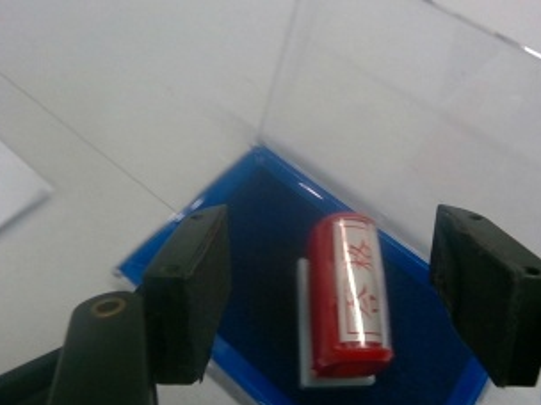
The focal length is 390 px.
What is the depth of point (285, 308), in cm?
14.7
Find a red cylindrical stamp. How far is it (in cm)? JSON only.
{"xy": [353, 352], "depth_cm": 11.8}
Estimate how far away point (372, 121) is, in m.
0.21
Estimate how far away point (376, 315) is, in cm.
12.4
